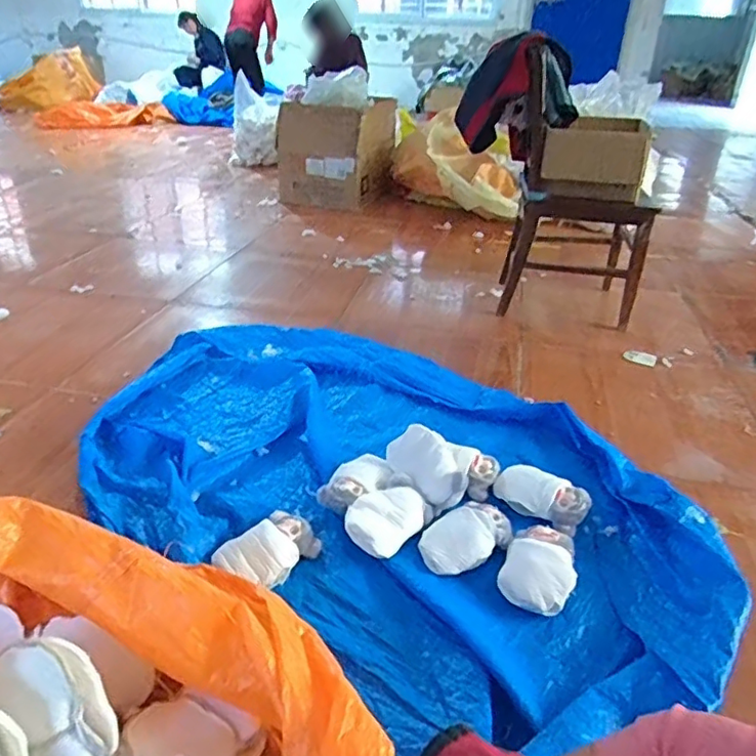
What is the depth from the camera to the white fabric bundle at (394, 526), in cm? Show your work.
Edges: (355, 544), (414, 489)
Actual span across the line of sight: about 15.5 cm
Span in pixels = sqrt((414 - 355)^2 + (544 - 489)^2) = 81 px
Focal length: about 580 px
Depth = focal length * actual span / span in pixels = 580 * 15.5 / 81 = 111.0 cm
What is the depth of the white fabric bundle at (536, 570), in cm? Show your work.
Edges: (555, 529), (525, 610)
Actual span across the line of sight: about 15.1 cm
Span in pixels = sqrt((555 - 525)^2 + (610 - 529)^2) = 86 px
Depth = focal length * actual span / span in pixels = 580 * 15.1 / 86 = 101.8 cm
